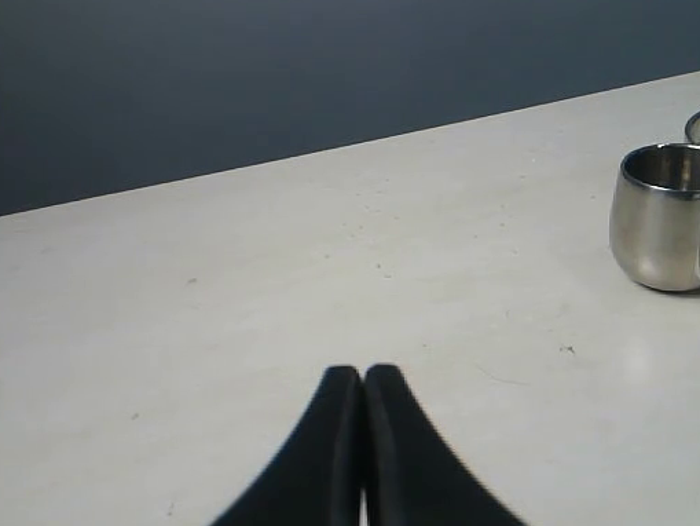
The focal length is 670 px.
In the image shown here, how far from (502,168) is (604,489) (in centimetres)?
36.4

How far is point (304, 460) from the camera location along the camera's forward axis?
85mm

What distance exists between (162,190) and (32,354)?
0.251 metres

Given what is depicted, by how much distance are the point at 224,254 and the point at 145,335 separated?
0.108 m

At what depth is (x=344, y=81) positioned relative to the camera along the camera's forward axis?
0.913 m

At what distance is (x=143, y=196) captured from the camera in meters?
0.684

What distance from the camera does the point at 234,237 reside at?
587mm

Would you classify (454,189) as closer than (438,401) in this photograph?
No

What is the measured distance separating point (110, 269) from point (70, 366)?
4.83 inches

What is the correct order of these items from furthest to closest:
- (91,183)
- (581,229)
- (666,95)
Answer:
(91,183), (666,95), (581,229)

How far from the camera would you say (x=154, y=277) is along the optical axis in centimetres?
54.6

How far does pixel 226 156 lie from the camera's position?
93.7 cm

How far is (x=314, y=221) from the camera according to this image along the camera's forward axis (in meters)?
0.595

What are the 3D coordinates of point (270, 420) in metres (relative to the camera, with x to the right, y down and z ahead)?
(-0.046, 0.091, 0.395)

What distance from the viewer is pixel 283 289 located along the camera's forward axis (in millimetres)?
508

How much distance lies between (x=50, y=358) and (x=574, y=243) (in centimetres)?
38.5

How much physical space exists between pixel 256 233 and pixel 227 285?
0.079 meters

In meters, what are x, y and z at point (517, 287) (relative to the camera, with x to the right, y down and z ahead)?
(0.116, 0.017, 0.470)

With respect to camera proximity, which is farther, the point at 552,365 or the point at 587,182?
the point at 587,182

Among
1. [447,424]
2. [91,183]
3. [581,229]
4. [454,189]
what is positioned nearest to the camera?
[447,424]

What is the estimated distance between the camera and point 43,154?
2.906ft

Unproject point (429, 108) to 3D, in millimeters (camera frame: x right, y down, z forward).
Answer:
(114, -222, 961)

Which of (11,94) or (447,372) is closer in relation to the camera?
(447,372)
